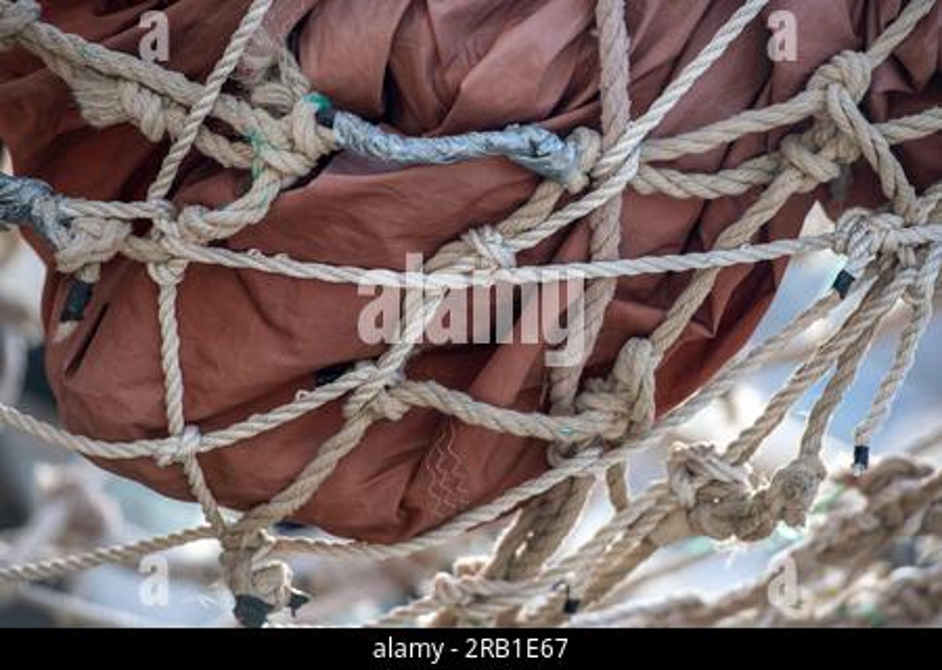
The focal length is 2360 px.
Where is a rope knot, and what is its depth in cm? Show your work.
Location: (258, 578)
Opposite edges: (235, 534), (275, 612)
Apparent size = sqrt((275 - 235)^2 + (612 - 534)^2) = 88 px
True size ≈ 8.0 cm
Distance = focal length * true size / apparent size = 2360 * 8.0 / 88 = 214.5 cm
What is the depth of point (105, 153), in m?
2.136
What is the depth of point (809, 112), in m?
2.017
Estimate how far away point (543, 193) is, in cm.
199.5
